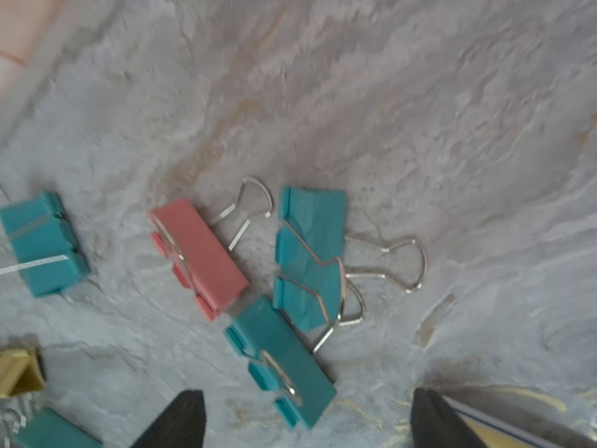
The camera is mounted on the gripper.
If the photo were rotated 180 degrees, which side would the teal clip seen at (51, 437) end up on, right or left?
Right.
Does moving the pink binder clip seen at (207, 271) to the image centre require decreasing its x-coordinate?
No.
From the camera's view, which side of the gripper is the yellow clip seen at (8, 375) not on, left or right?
Right.
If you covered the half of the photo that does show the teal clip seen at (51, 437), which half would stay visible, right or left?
Right.
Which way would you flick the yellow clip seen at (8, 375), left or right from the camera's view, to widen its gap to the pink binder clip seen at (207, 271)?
Left.
